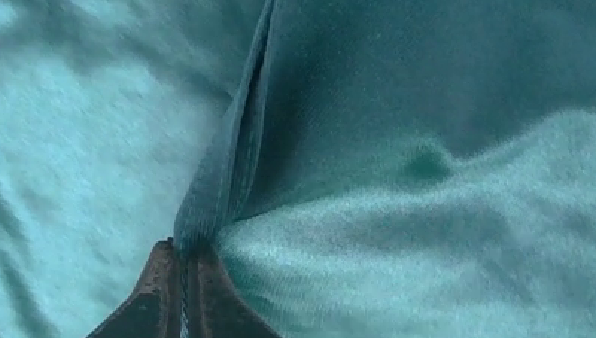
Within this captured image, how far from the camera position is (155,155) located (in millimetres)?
179

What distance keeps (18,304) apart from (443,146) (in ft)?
0.51

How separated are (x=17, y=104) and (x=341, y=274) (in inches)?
4.16

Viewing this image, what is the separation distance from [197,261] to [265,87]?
0.169ft

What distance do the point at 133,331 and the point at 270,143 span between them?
0.278 feet

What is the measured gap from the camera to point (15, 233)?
0.20 m

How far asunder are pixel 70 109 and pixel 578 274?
14.4 cm

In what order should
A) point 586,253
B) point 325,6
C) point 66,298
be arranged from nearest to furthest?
point 325,6 < point 586,253 < point 66,298

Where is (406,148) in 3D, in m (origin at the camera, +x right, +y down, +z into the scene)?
(0.025, -0.005, 0.162)

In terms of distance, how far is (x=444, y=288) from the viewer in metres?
0.19

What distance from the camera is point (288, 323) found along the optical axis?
0.20 meters

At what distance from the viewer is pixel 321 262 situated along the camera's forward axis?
0.18m

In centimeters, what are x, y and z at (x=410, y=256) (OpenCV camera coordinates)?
(2.9, 2.4, 18.1)

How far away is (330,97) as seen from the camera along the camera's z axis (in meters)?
0.16

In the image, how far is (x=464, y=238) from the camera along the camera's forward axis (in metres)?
0.18

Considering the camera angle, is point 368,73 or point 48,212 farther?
point 48,212

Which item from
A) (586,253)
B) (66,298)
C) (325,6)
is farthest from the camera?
(66,298)

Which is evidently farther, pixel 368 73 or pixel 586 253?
pixel 586 253

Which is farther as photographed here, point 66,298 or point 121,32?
point 66,298

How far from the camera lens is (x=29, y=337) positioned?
0.744ft

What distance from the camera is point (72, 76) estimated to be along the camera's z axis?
17.1cm

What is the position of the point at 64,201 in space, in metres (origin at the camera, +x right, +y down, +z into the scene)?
(-0.073, 0.010, 0.193)

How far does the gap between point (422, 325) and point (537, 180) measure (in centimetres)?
5.6
